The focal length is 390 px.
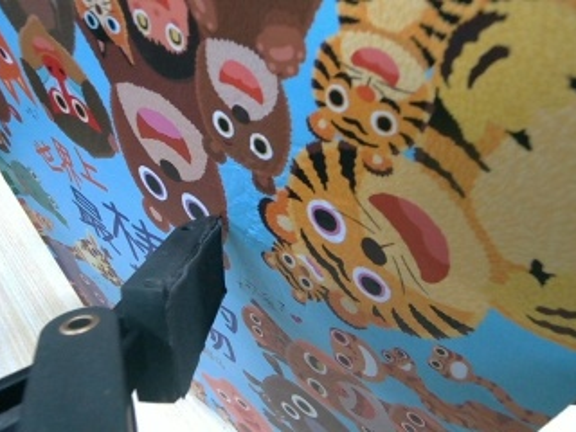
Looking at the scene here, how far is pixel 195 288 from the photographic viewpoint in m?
0.084

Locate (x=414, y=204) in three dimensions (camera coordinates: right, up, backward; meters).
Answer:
(0.020, 0.002, -0.062)

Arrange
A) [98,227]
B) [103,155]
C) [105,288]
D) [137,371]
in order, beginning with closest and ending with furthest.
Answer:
[137,371], [103,155], [98,227], [105,288]

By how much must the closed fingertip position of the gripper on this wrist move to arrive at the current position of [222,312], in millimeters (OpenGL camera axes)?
(-40, -30, -38)

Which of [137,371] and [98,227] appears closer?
[137,371]

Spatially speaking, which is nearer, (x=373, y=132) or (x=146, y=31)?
(x=373, y=132)

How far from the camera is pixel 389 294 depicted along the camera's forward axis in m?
0.077

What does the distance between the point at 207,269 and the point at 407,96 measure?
0.190ft

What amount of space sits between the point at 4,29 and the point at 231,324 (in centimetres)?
12.3

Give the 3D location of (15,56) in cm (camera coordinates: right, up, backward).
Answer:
(-9.1, 5.4, -13.5)

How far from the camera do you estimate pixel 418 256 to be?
0.067 metres

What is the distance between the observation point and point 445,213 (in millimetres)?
59

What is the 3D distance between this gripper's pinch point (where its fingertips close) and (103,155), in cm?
8.5

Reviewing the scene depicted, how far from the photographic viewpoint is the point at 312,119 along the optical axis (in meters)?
0.066

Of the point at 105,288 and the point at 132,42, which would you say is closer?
the point at 132,42

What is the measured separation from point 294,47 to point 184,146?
0.139 feet

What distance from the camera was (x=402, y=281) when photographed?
0.072m

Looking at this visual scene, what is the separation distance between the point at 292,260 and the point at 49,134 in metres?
0.131

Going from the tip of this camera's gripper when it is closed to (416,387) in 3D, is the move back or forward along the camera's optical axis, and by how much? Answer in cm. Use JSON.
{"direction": "back", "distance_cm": 2.4}

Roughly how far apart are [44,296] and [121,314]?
0.313 metres

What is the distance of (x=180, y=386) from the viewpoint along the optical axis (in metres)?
0.076

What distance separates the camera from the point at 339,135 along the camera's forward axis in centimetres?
6.4

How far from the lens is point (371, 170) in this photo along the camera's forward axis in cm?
6.3

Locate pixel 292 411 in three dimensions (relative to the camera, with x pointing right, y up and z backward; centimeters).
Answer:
(0.2, -8.4, -16.9)

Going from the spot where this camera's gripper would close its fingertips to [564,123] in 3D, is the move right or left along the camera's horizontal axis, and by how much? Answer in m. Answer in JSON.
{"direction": "right", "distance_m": 0.017}

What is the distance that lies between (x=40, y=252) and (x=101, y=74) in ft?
1.072

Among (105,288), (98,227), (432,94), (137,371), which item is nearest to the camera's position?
(432,94)
